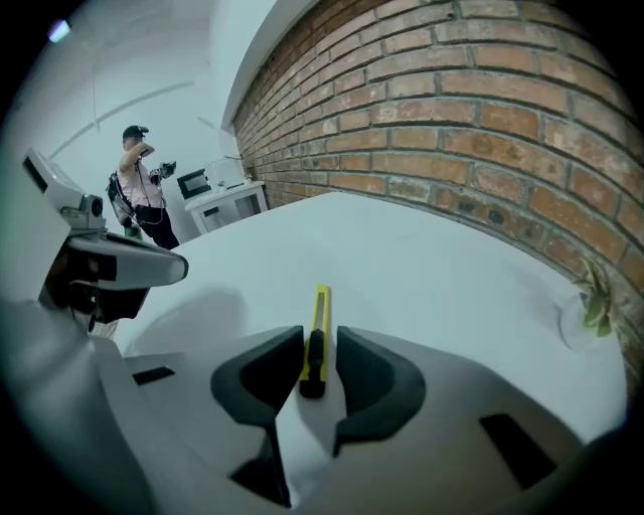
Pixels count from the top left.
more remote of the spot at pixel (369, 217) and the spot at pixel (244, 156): The spot at pixel (244, 156).
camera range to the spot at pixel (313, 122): 17.1in.
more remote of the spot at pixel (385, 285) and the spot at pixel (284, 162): The spot at pixel (284, 162).
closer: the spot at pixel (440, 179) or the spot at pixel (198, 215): The spot at pixel (440, 179).
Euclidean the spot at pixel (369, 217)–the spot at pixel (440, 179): 6.8in.
